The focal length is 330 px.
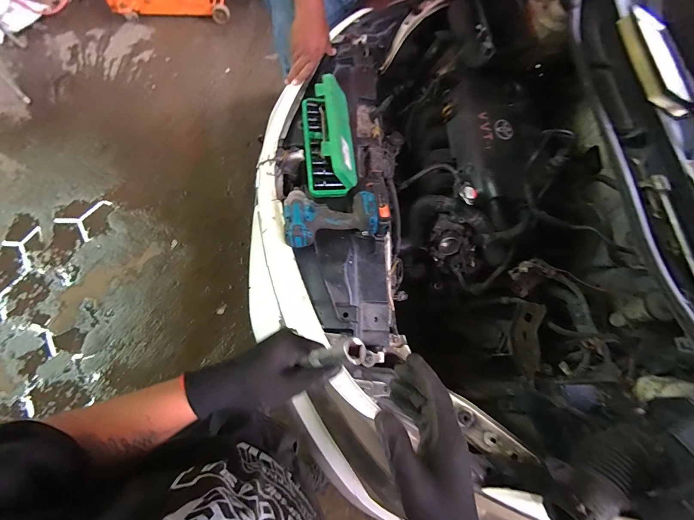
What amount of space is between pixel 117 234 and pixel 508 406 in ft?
5.140

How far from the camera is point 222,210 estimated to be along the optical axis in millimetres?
1498

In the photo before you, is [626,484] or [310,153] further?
[310,153]

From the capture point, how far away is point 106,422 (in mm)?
301

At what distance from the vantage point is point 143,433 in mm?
308

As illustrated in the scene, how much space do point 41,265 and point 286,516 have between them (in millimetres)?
1538

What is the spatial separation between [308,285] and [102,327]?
1062 mm

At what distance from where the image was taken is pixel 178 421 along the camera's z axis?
325mm

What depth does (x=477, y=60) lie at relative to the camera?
3.099 feet

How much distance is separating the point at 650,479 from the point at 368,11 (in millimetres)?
1256

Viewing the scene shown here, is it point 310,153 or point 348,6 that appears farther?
point 348,6

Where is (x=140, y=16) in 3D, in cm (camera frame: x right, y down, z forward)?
(-116.6, -137.7, 183.6)

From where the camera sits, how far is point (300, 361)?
0.358m

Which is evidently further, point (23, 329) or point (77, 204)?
point (77, 204)

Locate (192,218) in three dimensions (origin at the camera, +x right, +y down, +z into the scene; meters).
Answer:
(-0.703, -0.189, 1.482)

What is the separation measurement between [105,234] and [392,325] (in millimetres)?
1329

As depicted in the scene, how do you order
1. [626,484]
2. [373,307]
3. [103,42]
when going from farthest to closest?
[103,42]
[373,307]
[626,484]

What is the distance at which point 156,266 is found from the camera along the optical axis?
4.531 ft

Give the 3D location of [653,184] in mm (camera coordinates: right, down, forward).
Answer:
(583, -144, 620)

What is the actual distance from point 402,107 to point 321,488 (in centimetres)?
135.6

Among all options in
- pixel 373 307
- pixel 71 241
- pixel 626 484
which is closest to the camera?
pixel 626 484

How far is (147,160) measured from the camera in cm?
156.7

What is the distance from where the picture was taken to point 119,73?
171.6cm
